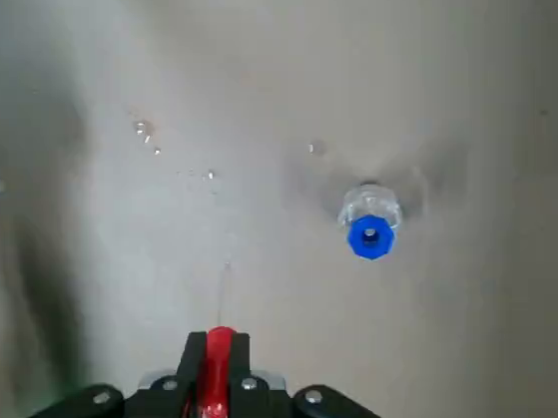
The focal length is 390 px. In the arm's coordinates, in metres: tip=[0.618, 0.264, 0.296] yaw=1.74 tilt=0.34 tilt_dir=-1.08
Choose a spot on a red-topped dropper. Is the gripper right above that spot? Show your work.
Red-topped dropper: pixel (215, 371)
Spot straight below the gripper: (320, 209)
Error right in the picture ≈ 0.005 m, after correcting for the viewing angle (in raw pixels, the point is left of the landing spot)
Error up in the picture ≈ 0.004 m
Picture right, in the arm's axes = (cos(yaw), sin(yaw)) = (cos(1.74), sin(1.74)) = (-0.168, 0.986)
Picture up, in the arm's axes = (-sin(yaw), cos(yaw)) = (-0.986, -0.168)
Move = error right × picture right + error up × picture up = 0.005 × (-0.168, 0.986) + 0.004 × (-0.986, -0.168) = (-0.005, 0.004) m
New position = tip + move = (0.618, 0.264) + (-0.005, 0.004) = (0.613, 0.268) m
Distance to move = √((-0.005)² + 0.004²) = 0.006 m
Lined up (within 0.02 m)? 0.006 < 0.02, so yes
